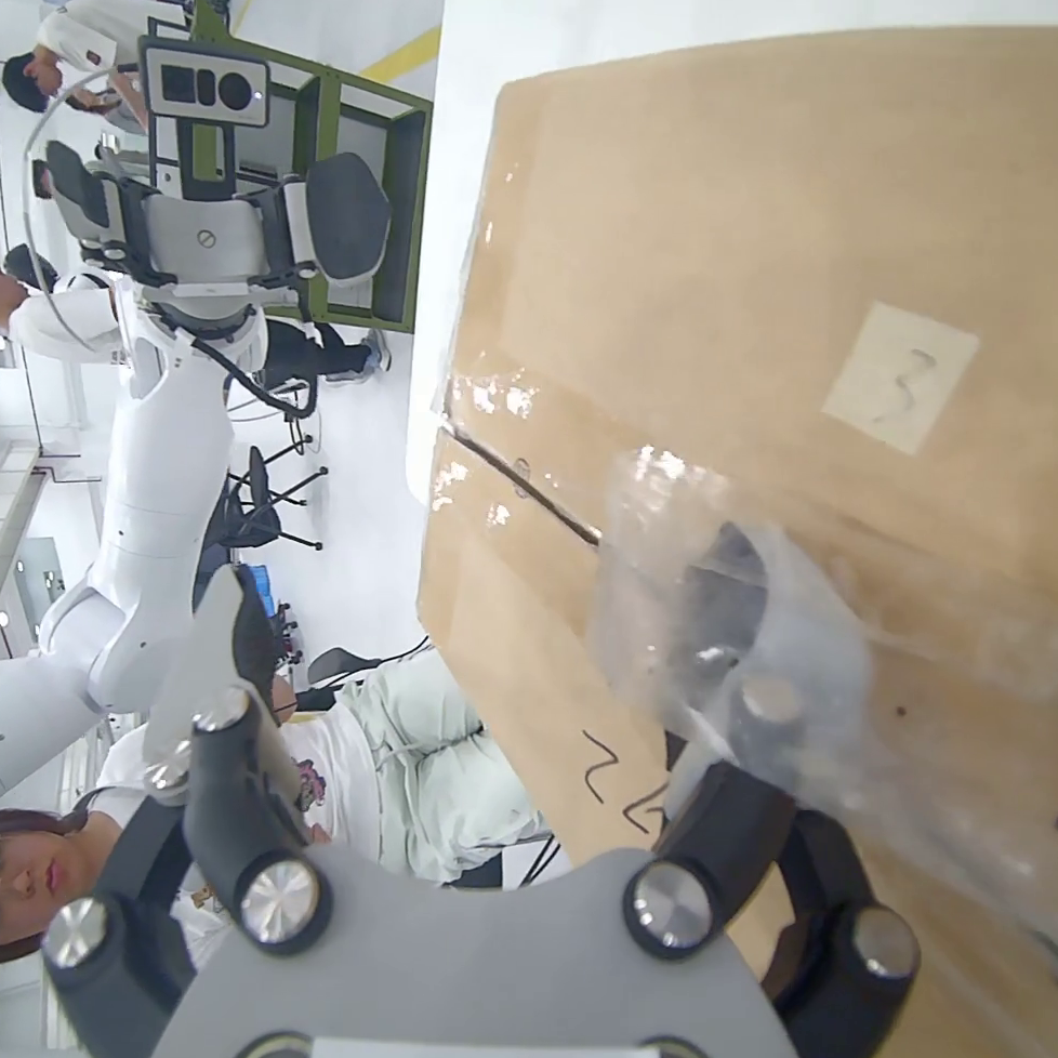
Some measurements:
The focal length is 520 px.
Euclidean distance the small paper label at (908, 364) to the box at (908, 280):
13 mm.
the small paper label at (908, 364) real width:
17 mm.
